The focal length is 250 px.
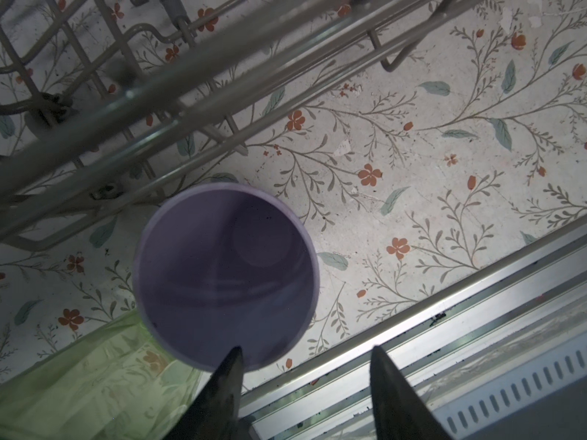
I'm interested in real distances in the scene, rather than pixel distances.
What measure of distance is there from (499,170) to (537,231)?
6.2 cm

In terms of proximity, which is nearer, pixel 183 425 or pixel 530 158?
pixel 183 425

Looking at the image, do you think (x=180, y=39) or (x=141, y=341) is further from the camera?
(x=180, y=39)

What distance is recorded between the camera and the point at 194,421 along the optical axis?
0.062 metres

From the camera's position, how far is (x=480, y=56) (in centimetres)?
19.0

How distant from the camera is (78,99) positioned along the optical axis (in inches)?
7.90

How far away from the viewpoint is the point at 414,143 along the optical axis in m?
0.199

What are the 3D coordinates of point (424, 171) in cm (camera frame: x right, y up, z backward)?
(11.1, 3.8, -20.2)

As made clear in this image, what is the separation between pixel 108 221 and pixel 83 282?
0.054 metres

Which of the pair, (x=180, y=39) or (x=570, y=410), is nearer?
(x=180, y=39)

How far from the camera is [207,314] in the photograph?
5.51 inches

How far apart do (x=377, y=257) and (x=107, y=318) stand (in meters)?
0.238

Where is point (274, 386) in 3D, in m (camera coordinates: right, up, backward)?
(-0.017, -0.143, -0.226)

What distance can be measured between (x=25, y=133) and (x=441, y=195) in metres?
0.339

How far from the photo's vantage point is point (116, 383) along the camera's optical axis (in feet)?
0.385

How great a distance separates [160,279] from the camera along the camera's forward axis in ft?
0.392

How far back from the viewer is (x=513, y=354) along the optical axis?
0.711 ft

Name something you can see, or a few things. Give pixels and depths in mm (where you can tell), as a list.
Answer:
- clear green cup (67, 380)
- metal rail (487, 304): 214 mm
